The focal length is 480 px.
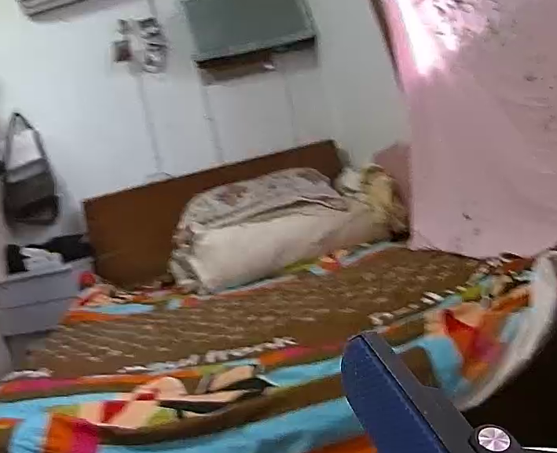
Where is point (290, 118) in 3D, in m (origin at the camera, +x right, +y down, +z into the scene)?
(0.081, -0.611, 2.744)

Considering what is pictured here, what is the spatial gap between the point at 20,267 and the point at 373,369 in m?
2.474

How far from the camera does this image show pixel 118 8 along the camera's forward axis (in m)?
2.566

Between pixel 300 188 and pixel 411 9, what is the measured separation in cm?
94.3

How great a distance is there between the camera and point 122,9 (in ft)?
8.432

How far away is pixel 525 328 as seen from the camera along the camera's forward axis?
0.663 m

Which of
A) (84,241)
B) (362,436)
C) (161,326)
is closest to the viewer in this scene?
(362,436)

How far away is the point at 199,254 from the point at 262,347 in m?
1.019

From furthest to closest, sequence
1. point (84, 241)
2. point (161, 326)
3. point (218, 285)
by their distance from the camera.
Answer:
point (84, 241)
point (218, 285)
point (161, 326)

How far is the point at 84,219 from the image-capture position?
2.457 metres

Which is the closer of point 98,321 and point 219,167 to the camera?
point 98,321

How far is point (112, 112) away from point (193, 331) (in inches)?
66.23

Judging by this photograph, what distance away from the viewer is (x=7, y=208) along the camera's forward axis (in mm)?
2347

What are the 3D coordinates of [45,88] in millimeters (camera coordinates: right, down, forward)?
(-1331, -811, 2493)

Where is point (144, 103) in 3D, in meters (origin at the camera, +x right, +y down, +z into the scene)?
(-0.741, -0.699, 2.603)

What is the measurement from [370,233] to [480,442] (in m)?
2.103

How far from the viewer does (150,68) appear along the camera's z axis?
2599mm

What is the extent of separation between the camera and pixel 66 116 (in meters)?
2.520

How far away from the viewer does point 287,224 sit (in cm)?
208.3

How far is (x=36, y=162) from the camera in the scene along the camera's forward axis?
242.2 centimetres

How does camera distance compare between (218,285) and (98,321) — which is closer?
(98,321)

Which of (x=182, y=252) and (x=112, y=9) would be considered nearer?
(x=182, y=252)

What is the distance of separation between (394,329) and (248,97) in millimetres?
2037
